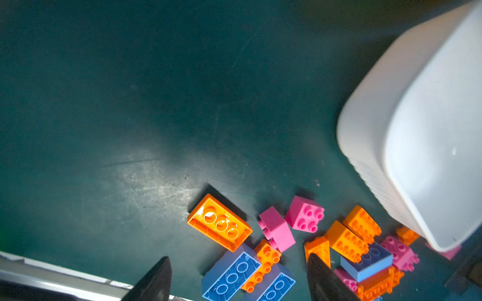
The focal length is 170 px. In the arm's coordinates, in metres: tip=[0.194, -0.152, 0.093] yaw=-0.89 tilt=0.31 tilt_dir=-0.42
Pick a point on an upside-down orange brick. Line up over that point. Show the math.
Upside-down orange brick: pixel (219, 222)
Going straight down, the gripper lands at: (215, 195)
Gap right in the image ≈ 0.003 m
Gap up in the image ≈ -0.033 m
Image right, in the arm's axes = (cos(yaw), sin(yaw)) = (cos(-0.89), sin(-0.89)) = (0.629, -0.777)
Image up, in the arm's axes = (-sin(yaw), cos(yaw)) = (0.777, 0.629)
Move = gap right * image right + gap up * image up = 0.003 * (0.629, -0.777) + (-0.033) * (0.777, 0.629) = (-0.024, -0.023) m
Target = tip + move = (0.194, -0.152) + (-0.024, -0.023) = (0.170, -0.175) m
Distance to move = sqrt((-0.024)^2 + (-0.023)^2) = 0.033 m
Lined up before the move (within 0.02 m)? 0.033 >= 0.02, so no
